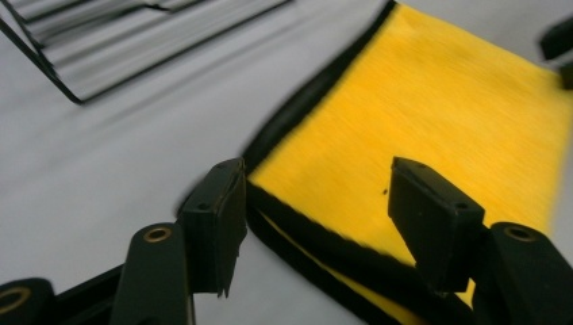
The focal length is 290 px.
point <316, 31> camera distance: 244 millimeters
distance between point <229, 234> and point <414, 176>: 56 millimeters
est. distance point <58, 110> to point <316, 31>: 200 millimeters
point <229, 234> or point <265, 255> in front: Point <229, 234>
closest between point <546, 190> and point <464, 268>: Point <464, 268>
